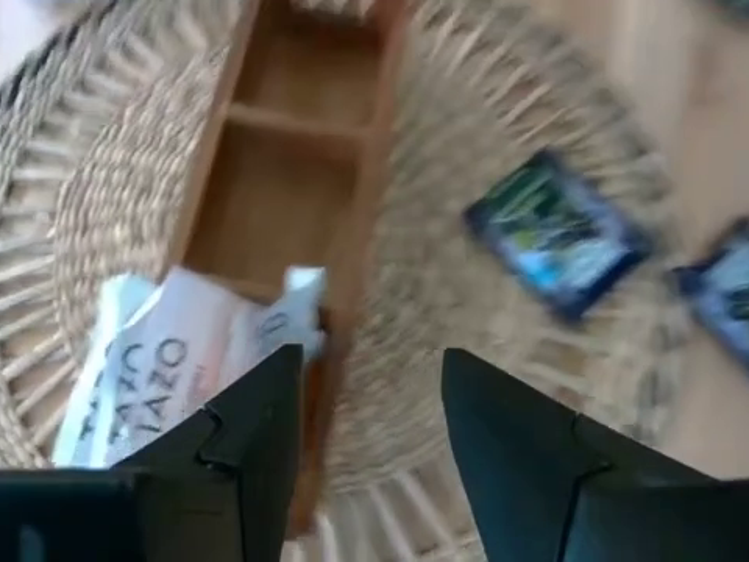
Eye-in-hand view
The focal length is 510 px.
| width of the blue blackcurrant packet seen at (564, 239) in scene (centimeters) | 7 |
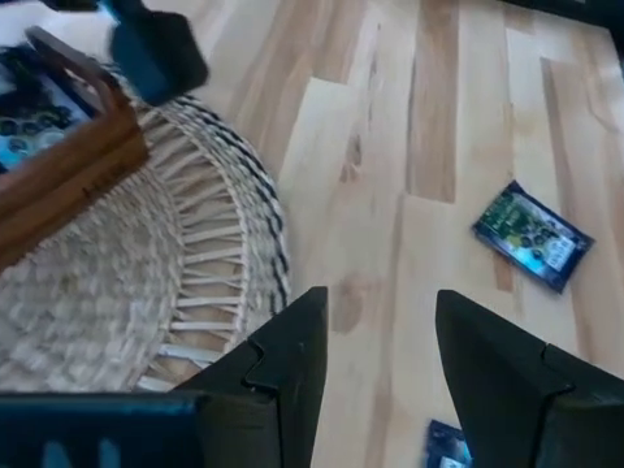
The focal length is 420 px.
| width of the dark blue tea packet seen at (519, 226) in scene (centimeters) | 7 |
